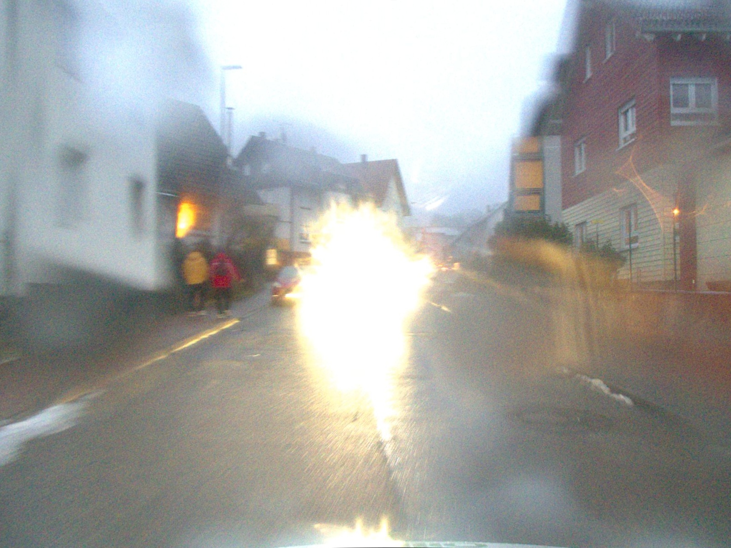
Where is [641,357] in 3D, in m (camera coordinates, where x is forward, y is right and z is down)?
(11.92, 4.51, 1.30)

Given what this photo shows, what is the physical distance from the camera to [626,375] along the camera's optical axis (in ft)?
32.7

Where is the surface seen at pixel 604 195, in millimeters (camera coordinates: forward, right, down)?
(22183, 7260, -2283)

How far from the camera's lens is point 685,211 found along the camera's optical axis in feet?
52.5

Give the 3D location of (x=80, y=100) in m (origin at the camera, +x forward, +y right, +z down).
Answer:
(13.19, -5.03, -2.93)

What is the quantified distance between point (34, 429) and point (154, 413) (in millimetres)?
1161

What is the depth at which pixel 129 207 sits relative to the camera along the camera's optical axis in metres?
16.0

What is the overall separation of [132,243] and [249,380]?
7198mm

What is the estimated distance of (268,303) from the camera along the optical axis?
89.8 feet

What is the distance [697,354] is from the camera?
38.8ft

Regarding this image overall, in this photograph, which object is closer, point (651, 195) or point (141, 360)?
point (141, 360)

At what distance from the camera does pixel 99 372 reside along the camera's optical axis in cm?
949

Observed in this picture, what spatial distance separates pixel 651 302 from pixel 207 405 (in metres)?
8.71

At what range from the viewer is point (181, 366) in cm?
1093

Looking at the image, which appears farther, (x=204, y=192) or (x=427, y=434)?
(x=204, y=192)

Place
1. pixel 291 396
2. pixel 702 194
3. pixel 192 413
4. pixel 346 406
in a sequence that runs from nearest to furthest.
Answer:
pixel 192 413 < pixel 346 406 < pixel 291 396 < pixel 702 194

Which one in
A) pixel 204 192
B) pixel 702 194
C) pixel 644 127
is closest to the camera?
pixel 702 194

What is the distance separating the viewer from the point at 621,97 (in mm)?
20639

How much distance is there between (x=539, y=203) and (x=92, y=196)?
26.5m

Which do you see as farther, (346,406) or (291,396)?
(291,396)

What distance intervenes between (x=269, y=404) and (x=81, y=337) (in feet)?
21.0

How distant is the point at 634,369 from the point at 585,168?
15.0 metres

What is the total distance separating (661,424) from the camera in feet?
24.5
